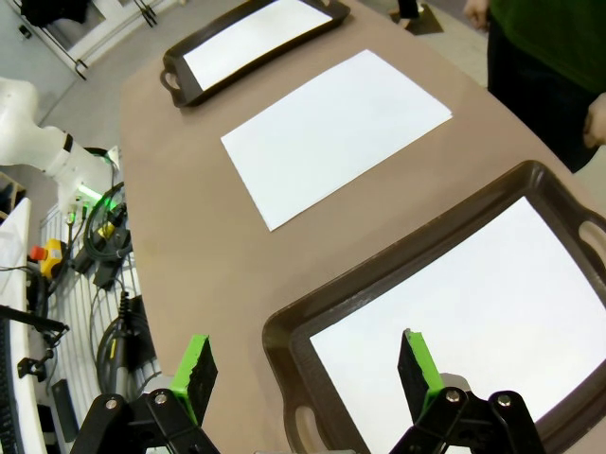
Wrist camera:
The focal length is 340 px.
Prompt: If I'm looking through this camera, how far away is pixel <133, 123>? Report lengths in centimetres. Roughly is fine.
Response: 67 cm, roughly.

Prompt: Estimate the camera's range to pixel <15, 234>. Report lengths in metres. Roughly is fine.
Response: I'd say 0.84 m.

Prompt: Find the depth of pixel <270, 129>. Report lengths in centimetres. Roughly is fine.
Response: 51 cm from the camera.

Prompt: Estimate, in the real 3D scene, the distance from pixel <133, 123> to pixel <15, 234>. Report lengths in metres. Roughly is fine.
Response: Approximately 0.65 m.

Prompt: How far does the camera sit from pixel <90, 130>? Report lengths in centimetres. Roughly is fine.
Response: Roughly 256 cm from the viewpoint.

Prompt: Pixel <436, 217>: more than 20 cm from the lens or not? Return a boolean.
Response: true

